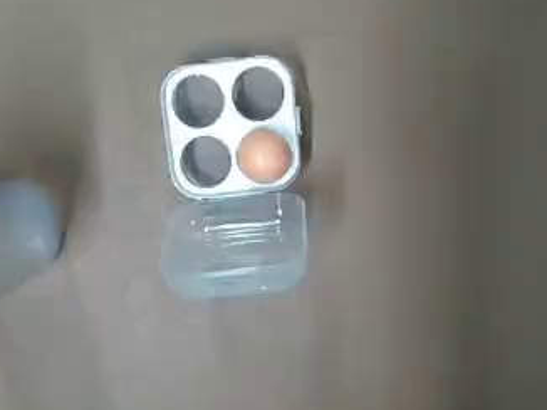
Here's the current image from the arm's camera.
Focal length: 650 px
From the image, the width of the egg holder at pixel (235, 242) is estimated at 10.0 cm.
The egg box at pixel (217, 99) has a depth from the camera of 51.5 cm.
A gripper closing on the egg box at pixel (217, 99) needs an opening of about 10.5 cm.
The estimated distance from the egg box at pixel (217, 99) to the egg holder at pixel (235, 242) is 11.4 cm.
